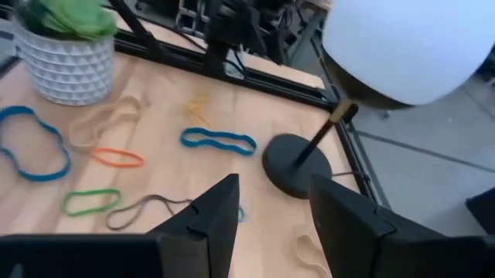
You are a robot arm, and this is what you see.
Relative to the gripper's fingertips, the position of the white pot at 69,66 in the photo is higher.
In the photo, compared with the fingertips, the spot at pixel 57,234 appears lower.
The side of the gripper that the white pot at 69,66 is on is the left.
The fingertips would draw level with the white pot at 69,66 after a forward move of 30 centimetres.
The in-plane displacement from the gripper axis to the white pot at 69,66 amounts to 29 centimetres left and 3 centimetres up.
